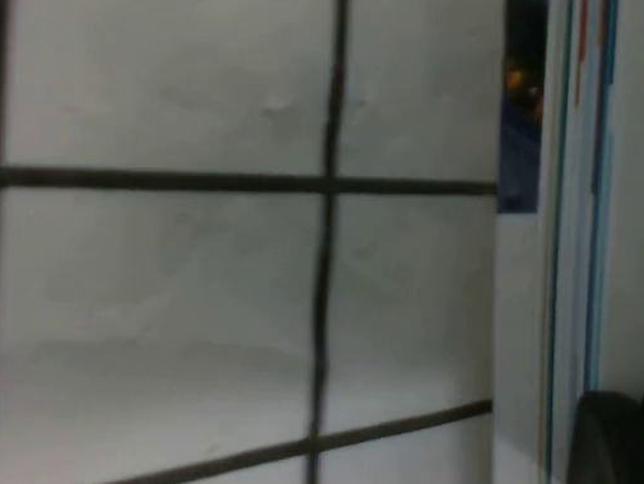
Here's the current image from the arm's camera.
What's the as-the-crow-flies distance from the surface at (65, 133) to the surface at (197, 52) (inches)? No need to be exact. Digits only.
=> 1
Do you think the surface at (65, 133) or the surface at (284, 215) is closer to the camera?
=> surface at (65, 133)
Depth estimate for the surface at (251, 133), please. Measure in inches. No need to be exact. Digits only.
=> 6
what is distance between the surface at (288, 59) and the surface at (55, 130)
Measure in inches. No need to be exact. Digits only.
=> 2
